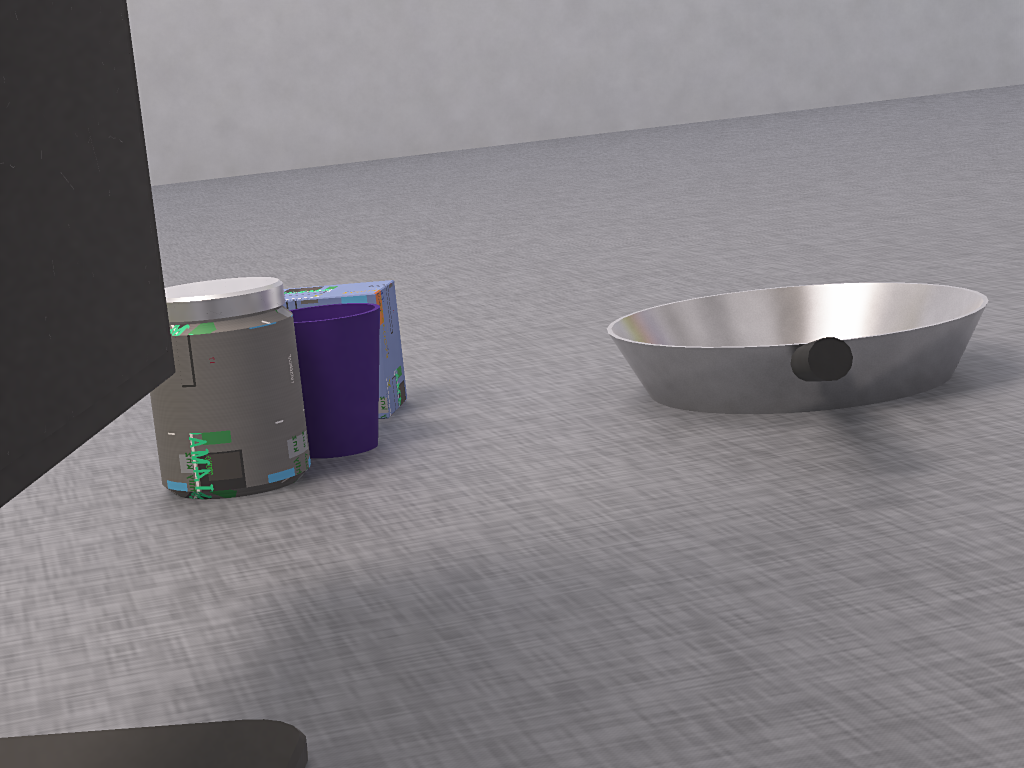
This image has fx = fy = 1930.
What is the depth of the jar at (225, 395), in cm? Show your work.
Physical span ≈ 12.4 cm
Endpoints: (212, 280), (238, 496)
Apparent span = √((238 − 212)² + (496 − 280)²) = 218 px
Distance = focal length × physical span / apparent span = 1930 × 12.4 / 218 = 109.8 cm
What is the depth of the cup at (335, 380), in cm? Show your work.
Physical span ≈ 4.7 cm
Endpoints: (301, 385), (378, 374)
Apparent span = √((378 − 301)² + (385 − 374)²) = 78 px
Distance = focal length × physical span / apparent span = 1930 × 4.7 / 78 = 116.3 cm
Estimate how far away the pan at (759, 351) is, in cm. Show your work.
Physical span ≈ 20.9 cm
Endpoints: (626, 360), (970, 337)
Apparent span = √((970 − 626)² + (360 − 337)²) = 345 px
Distance = focal length × physical span / apparent span = 1930 × 20.9 / 345 = 116.9 cm
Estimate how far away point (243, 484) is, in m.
1.064
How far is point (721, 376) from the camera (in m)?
1.141
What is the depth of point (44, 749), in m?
0.667
